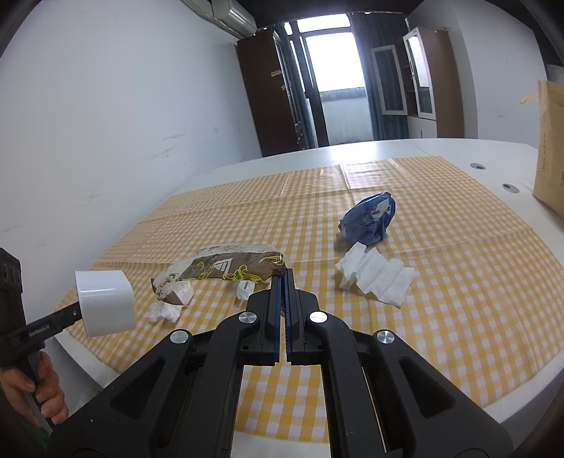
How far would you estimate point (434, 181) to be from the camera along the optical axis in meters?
0.485

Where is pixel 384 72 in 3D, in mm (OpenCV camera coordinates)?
(1461, -2211, 2231)

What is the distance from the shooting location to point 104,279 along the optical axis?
14.9 centimetres

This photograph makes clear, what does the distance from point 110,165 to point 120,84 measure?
1.357ft

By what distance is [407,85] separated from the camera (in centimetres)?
206.0

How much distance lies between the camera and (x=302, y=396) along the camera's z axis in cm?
16.7

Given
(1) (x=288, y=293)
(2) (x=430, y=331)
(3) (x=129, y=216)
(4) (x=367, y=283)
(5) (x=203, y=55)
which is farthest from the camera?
(5) (x=203, y=55)

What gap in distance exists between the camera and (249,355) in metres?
0.064

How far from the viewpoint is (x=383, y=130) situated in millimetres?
2790

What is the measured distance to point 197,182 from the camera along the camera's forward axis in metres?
1.036

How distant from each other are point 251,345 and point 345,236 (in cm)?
31.8

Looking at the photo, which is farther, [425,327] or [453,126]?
[453,126]

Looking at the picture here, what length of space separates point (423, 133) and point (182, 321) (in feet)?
9.446

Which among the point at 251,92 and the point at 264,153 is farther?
the point at 264,153

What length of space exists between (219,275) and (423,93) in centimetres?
279.8

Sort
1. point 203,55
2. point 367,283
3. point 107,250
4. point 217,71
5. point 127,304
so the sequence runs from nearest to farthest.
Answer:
point 127,304
point 367,283
point 107,250
point 203,55
point 217,71

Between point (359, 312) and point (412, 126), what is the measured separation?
10.047 feet

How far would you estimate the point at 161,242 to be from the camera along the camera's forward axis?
21.18 inches

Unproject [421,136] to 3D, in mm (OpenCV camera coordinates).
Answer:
(1747, -1137, 2130)

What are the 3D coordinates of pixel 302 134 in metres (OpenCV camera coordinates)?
(0.274, -1.227, 2.645)

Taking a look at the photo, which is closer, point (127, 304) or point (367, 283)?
point (127, 304)

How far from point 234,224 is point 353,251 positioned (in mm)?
317

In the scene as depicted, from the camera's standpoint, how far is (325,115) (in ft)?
10.550
